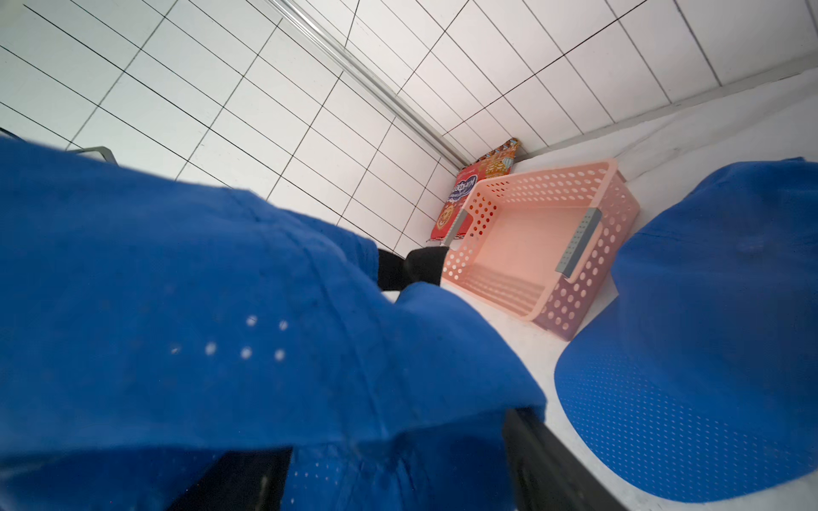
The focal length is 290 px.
which way to nudge the arm for the blue cap, left or right
[A] left [B] right
[B] right
If the hand keeps moving straight where it points, how far until the fingertips are level with the blue cap?
[A] 3.8 in [B] 6.9 in
[A] 3.8 in
